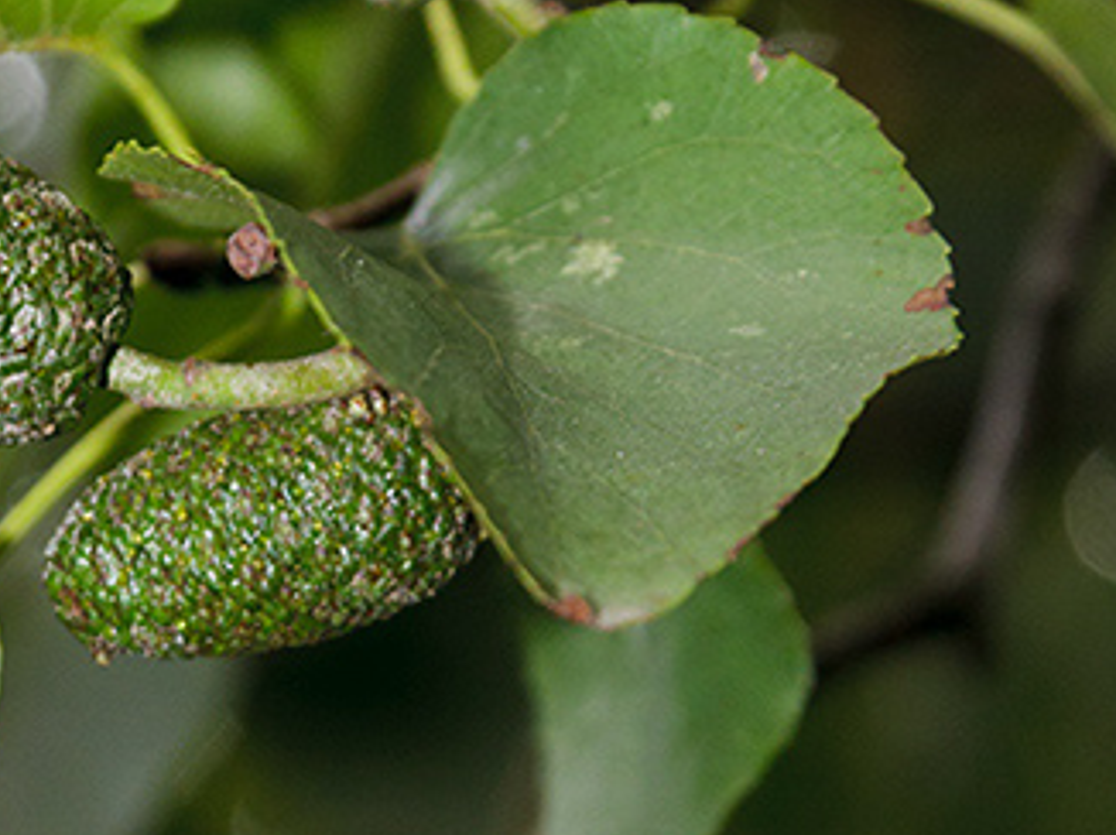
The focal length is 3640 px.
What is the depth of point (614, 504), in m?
0.164
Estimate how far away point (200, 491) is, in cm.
16.7
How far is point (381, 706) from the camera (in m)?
0.329
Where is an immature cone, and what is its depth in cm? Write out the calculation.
Location: (261, 532)
Endpoints: (46, 583), (457, 487)
Span in the image = √((457 − 46)² + (583 − 487)²) = 422 px
True span ≈ 1.9 cm
Distance = focal length × true span ÷ span in the image = 3640 × 1.9 ÷ 422 = 16.4 cm
